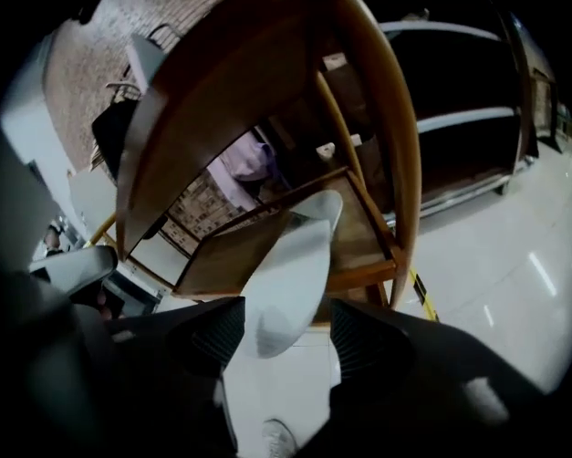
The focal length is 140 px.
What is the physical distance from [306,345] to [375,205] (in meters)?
0.551

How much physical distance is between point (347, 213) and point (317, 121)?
304 millimetres

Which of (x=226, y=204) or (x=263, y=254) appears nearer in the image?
(x=263, y=254)

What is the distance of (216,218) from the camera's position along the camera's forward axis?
45.59 inches

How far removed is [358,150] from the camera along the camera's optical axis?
1.049ft

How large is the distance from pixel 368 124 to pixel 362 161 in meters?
0.104

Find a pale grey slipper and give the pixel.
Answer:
(290, 271)

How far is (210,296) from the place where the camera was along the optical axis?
282 millimetres

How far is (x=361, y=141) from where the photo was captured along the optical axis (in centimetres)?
30.9

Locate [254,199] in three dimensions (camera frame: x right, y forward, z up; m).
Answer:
(-0.149, 0.628, 0.139)

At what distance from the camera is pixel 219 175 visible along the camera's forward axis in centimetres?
51.9

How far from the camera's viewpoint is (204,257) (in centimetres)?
47.4

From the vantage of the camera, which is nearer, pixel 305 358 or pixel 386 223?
pixel 386 223

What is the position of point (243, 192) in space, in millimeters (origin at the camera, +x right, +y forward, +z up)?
(-190, 587, 160)

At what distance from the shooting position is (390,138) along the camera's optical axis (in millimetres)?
68

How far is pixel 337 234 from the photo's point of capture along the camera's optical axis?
20.9 cm

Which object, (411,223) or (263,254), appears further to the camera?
(263,254)

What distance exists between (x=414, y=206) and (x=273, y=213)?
380 mm
